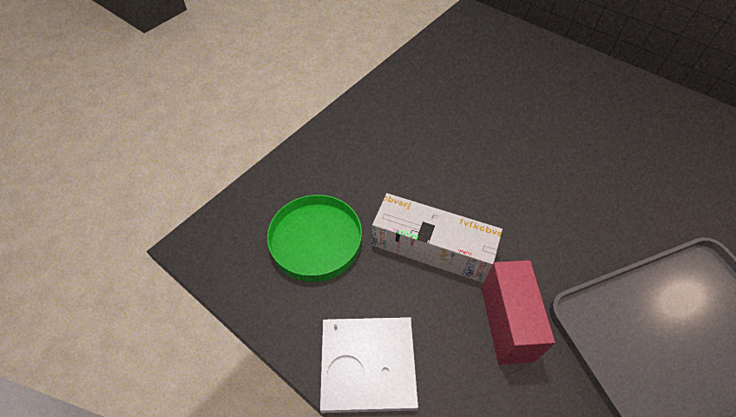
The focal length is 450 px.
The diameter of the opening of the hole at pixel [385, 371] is 0.01 m.
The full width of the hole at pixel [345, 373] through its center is 0.05 m.
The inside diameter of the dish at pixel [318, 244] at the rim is 0.15 m.
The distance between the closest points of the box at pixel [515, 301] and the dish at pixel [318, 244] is 0.20 m.
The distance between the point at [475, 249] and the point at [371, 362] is 0.22 m.
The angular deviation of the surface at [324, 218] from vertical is 90°.
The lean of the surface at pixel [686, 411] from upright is 90°.
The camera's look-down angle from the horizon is 55°.
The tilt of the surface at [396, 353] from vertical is 90°.
